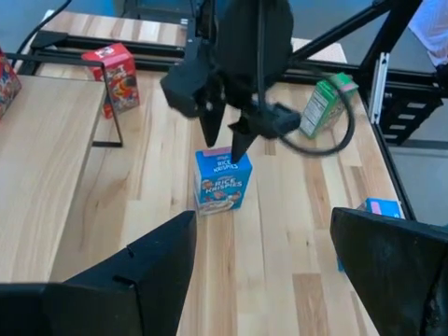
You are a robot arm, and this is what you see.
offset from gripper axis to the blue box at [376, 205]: Right 18 centimeters, down 13 centimeters.
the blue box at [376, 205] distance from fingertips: 36 centimeters.
